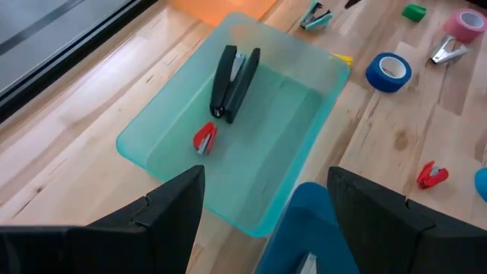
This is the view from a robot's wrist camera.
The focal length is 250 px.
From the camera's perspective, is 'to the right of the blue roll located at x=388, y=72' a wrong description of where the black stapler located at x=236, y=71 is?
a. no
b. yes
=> b
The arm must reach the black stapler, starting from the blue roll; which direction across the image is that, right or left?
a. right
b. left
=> b
